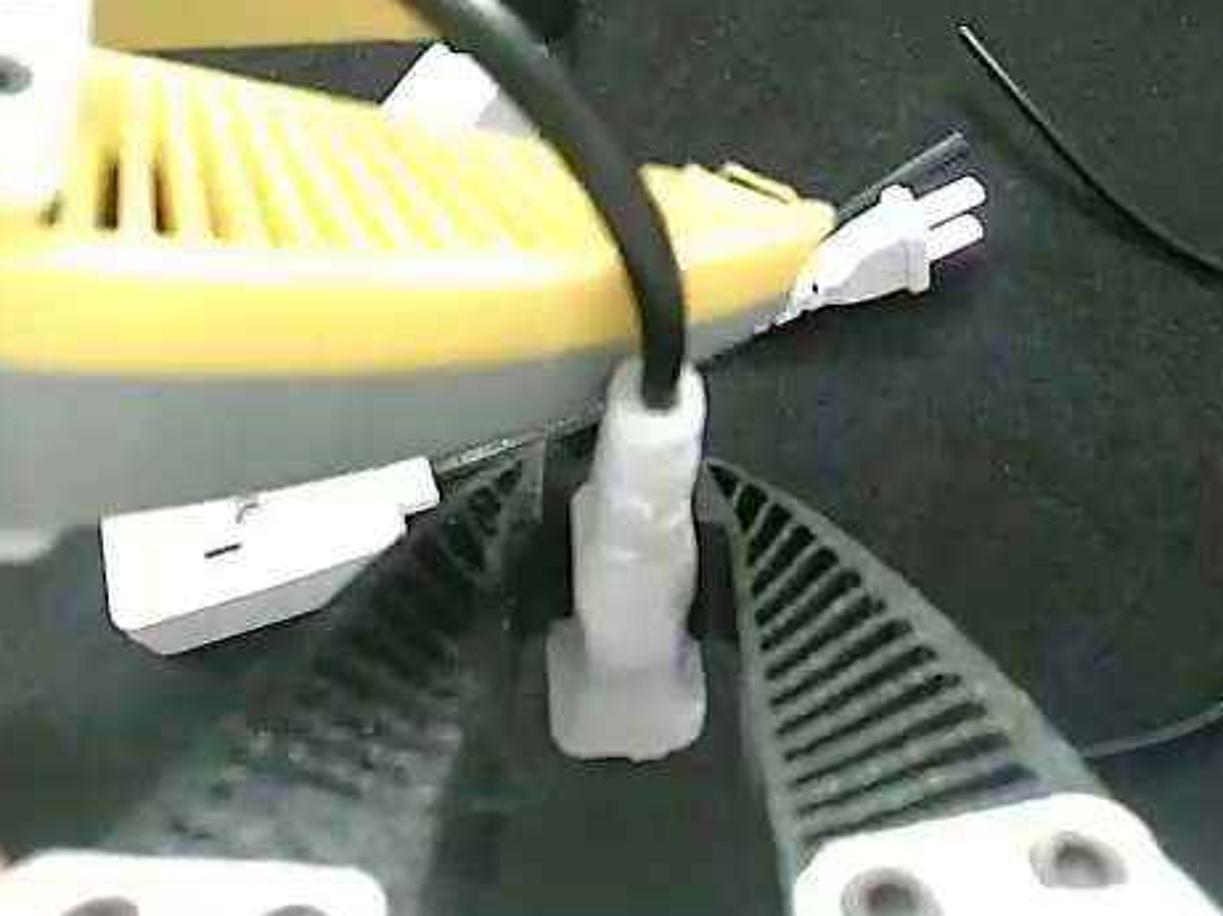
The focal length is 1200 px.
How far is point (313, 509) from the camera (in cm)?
20.7
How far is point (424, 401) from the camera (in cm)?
7.7
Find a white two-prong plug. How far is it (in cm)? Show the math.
Pixel: (636, 602)
Edge pixels: (573, 561), (697, 561)
Size in the image = 697 - 573 = 124 px
Actual size ~ 1.1 cm
Distance = focal length * actual size / size in the image = 1200 * 1.1 / 124 = 10.6 cm
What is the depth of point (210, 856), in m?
0.078
